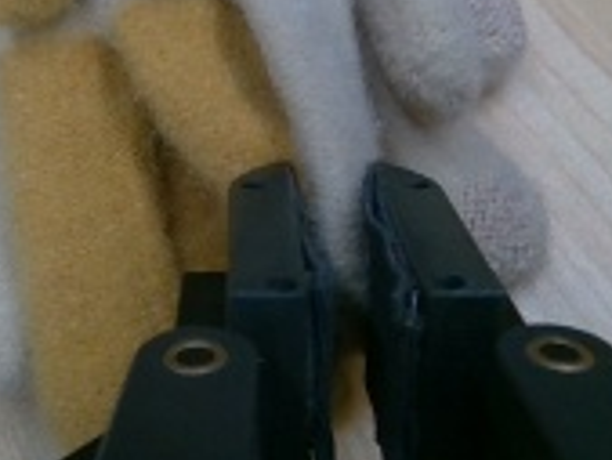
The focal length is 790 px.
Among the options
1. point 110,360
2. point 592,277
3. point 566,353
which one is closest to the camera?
point 566,353

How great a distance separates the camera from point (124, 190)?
9.9cm

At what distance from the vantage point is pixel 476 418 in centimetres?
7.8

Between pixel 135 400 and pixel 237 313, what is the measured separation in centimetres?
1.4

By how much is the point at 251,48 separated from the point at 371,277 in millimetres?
34

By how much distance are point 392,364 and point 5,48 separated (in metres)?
0.079

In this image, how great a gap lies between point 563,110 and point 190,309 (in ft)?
0.316

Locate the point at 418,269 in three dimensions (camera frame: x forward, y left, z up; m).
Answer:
(0.078, -0.011, -0.004)

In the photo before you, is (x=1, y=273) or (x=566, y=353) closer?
(x=566, y=353)

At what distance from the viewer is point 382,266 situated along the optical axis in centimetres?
8.7

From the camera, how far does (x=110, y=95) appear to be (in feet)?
0.344

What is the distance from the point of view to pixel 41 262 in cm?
9.6

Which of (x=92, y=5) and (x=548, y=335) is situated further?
(x=92, y=5)

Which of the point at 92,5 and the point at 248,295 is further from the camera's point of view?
the point at 92,5

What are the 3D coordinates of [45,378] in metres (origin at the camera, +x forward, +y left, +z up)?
(0.094, 0.031, -0.018)

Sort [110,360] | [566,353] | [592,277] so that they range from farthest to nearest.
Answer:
[592,277] → [110,360] → [566,353]

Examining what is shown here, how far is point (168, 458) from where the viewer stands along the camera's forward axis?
0.059 m

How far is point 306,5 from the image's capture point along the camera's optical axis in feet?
0.324

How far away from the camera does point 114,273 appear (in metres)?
0.095

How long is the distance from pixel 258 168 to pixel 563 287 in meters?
0.069

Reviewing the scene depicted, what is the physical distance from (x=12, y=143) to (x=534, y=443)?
0.252ft

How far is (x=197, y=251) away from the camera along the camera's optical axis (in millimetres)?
107

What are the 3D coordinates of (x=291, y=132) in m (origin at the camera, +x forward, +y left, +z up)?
(0.099, 0.002, 0.012)
